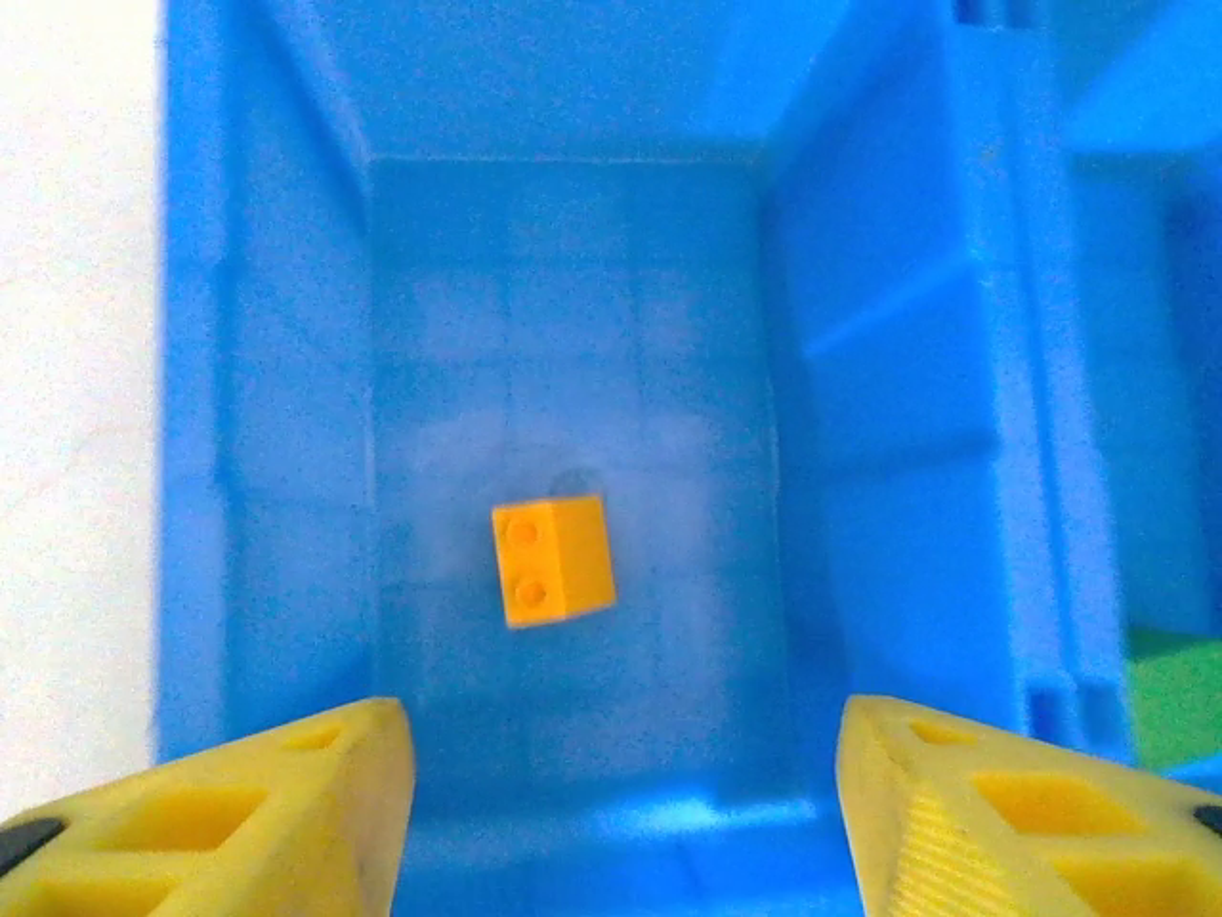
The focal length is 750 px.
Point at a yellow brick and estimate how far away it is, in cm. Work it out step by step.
Position in the image: (554, 553)
Edge pixels: (546, 500), (563, 619)
Size in pixels = √((563 − 546)² + (619 − 500)²) = 120 px
Real size ≈ 3.2 cm
Distance = focal length × real size ÷ size in pixels = 750 × 3.2 ÷ 120 = 20.0 cm
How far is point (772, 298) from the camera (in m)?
0.24
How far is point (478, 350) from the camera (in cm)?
23.5
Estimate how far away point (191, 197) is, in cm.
13.0
